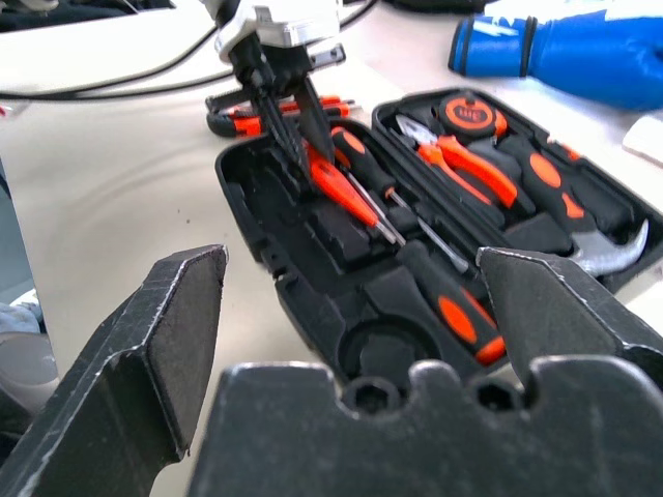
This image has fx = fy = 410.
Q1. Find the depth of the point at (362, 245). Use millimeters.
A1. approximately 279 mm

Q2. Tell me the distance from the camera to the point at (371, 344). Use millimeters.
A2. approximately 234 mm

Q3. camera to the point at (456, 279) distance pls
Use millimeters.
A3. approximately 269 mm

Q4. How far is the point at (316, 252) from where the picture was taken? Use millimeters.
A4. approximately 285 mm

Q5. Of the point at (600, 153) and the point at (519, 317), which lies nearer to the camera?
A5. the point at (519, 317)

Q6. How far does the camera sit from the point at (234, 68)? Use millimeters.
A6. approximately 299 mm

